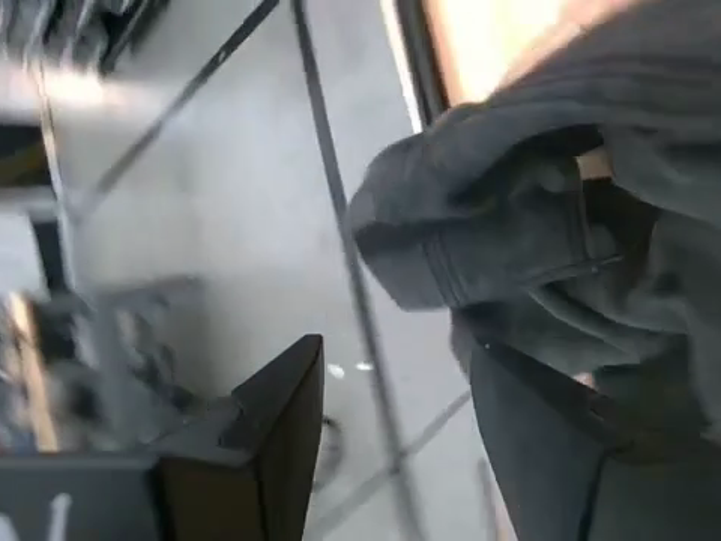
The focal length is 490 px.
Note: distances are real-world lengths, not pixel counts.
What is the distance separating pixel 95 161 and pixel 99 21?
119.4 cm

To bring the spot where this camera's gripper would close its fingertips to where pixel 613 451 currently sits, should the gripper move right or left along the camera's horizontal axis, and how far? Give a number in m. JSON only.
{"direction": "right", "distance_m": 0.022}

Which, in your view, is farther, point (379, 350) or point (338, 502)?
point (338, 502)

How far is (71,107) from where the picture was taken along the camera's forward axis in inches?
151.93

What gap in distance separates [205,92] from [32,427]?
5.403ft

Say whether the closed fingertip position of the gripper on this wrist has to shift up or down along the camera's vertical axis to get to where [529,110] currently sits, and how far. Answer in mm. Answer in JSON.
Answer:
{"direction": "up", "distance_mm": 60}

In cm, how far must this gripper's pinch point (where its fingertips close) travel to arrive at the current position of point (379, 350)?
157.4

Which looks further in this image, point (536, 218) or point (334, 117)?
point (334, 117)

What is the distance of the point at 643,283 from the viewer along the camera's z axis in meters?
0.15

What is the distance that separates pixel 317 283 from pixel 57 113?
11.831 ft

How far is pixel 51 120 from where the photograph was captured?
13.983 ft

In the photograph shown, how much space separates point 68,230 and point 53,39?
6.100 feet

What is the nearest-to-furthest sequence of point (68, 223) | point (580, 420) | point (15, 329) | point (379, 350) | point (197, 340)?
point (580, 420) → point (379, 350) → point (15, 329) → point (197, 340) → point (68, 223)

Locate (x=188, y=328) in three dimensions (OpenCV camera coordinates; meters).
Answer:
(-0.956, 0.321, 2.685)

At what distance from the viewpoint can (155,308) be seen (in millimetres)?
2576

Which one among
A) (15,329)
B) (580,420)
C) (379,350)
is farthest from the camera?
(15,329)

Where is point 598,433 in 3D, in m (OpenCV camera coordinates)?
(0.031, 0.021, 0.063)

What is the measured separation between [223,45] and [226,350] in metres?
1.45

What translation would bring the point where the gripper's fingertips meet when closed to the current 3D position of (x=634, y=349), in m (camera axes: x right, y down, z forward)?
(0.083, 0.006, 0.053)

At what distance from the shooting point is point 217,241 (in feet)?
7.87

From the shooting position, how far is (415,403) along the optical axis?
61.74 inches

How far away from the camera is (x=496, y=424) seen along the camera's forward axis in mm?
90

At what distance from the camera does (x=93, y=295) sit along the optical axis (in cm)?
209.6

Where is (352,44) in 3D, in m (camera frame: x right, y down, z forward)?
(-0.028, -0.767, 1.650)

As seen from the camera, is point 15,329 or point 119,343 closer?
point 15,329

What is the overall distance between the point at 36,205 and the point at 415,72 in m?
4.43

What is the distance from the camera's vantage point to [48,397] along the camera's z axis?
6.197ft
